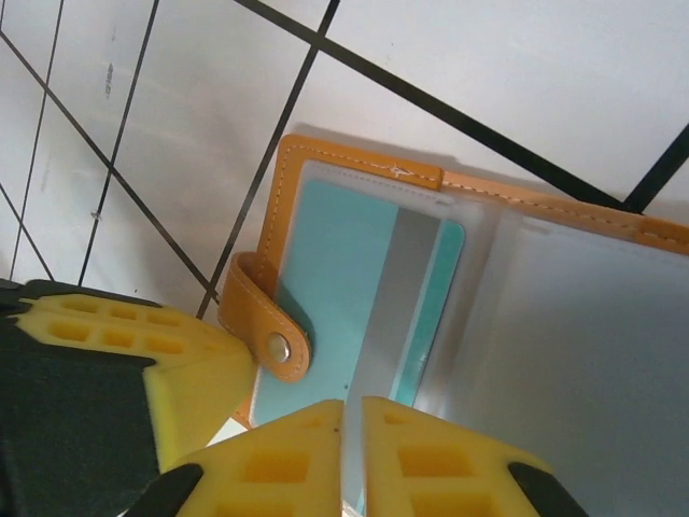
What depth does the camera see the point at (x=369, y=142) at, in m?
0.122 metres

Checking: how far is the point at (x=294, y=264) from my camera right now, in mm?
134 millimetres

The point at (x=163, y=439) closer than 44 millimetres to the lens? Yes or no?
no

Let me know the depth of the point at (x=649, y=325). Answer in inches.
3.1 inches

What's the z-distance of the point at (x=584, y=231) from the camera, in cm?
8.4 centimetres

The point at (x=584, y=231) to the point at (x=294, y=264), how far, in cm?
8.1 centimetres

